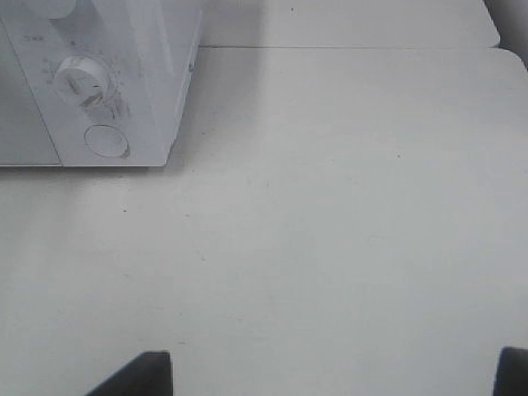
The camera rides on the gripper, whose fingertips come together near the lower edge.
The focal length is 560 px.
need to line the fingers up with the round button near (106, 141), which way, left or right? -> left
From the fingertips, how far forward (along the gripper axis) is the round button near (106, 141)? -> 39.3 centimeters
